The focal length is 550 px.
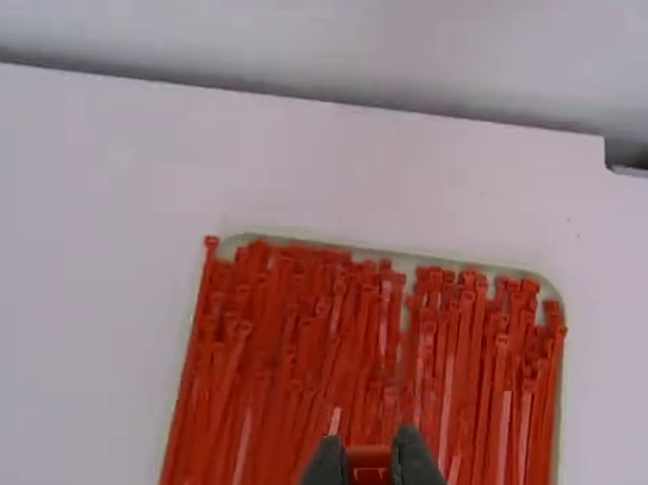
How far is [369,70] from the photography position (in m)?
0.44

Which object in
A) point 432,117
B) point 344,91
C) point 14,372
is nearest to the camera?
point 14,372

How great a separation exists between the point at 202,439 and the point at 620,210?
35.3 cm

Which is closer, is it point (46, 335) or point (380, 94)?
point (46, 335)

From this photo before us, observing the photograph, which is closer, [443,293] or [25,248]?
[443,293]

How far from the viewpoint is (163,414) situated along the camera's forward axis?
38.2 centimetres

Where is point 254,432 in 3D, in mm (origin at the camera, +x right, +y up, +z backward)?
(-47, -129, -371)

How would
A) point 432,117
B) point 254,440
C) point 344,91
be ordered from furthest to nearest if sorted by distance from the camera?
point 344,91, point 432,117, point 254,440

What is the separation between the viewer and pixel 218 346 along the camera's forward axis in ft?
1.26

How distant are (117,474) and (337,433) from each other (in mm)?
150

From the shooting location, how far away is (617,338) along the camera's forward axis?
38.3 cm

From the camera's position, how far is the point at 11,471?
0.38m

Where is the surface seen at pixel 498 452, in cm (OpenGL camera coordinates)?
(11.8, -14.2, -35.6)

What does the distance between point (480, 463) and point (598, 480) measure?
0.280 ft

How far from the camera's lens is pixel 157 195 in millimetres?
430

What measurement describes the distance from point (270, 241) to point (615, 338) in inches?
10.38

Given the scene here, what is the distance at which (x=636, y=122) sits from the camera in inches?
17.23

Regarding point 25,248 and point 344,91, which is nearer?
point 25,248

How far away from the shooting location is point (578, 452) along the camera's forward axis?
1.187 feet

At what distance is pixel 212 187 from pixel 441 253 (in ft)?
0.60

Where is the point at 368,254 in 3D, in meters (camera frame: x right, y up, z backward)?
(0.033, -0.009, -0.406)

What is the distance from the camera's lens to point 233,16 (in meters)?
0.41

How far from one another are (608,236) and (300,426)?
0.888ft
